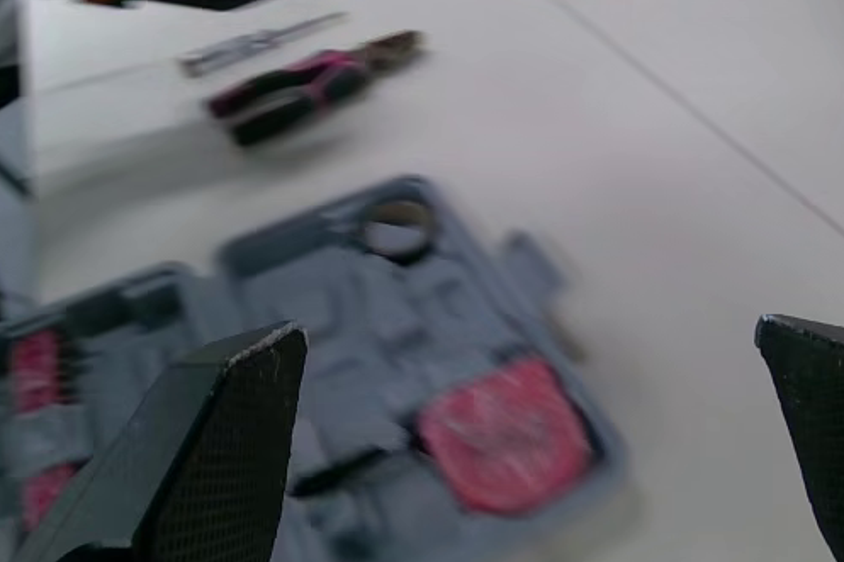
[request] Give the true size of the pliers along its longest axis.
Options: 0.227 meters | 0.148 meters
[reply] 0.148 meters
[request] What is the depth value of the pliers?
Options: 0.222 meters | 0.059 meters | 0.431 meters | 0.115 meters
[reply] 0.431 meters
